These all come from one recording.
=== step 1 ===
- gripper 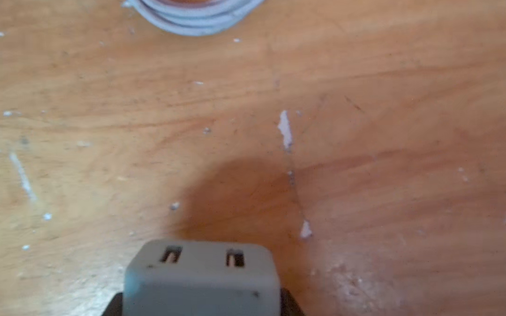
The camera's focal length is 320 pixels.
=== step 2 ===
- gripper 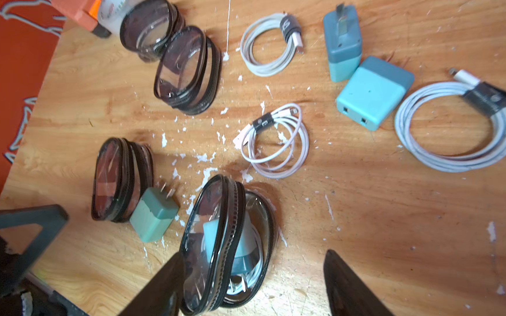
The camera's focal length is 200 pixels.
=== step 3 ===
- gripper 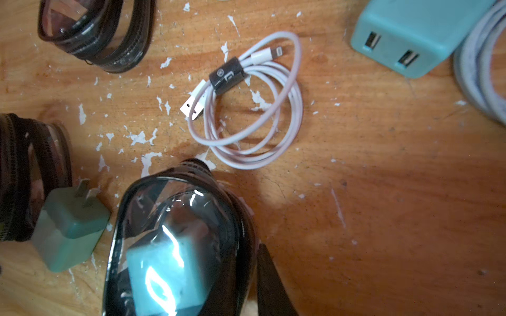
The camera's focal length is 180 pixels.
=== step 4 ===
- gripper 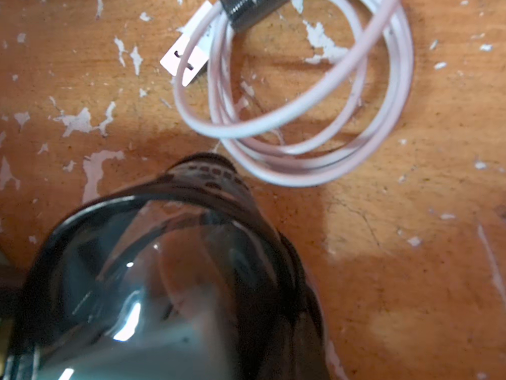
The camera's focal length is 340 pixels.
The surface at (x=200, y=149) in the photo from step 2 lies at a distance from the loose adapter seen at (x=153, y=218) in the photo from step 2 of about 9.1 centimeters.
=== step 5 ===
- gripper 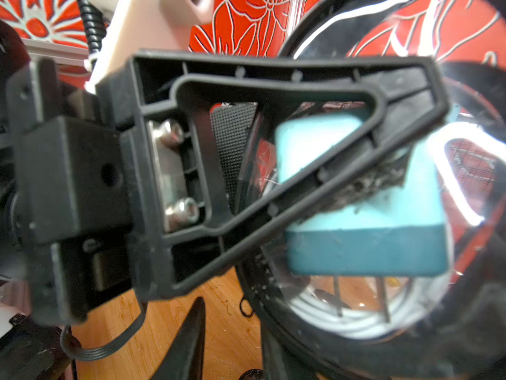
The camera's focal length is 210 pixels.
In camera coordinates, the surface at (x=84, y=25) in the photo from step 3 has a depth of 12.0 centimeters.
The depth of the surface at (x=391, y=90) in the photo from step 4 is 9.3 centimeters.
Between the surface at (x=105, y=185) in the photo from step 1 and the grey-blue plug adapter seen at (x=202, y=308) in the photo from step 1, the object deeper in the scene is the surface at (x=105, y=185) in the photo from step 1.
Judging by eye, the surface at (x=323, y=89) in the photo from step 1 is 11.5 centimeters from the camera.
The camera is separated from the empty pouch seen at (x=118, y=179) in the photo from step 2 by 23.4 centimeters.
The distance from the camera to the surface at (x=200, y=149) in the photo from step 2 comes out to 25.1 centimeters.
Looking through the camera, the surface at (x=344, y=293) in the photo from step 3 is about 9.7 centimeters away.
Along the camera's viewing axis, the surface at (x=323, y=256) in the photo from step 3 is 10.1 centimeters out.
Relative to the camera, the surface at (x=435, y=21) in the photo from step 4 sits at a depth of 8.9 centimeters.
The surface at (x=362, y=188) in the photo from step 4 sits 10.0 centimeters from the camera.
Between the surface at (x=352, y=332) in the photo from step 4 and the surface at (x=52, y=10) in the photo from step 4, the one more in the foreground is the surface at (x=352, y=332) in the photo from step 4.
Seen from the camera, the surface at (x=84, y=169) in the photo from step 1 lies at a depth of 11.6 centimeters.
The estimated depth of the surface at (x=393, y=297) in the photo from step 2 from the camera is 14.9 centimeters.
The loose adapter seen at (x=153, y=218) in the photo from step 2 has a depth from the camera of 22.2 centimeters.
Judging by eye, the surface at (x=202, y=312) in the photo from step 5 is 8.4 centimeters from the camera.
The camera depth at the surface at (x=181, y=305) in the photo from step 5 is 42.9 centimeters.
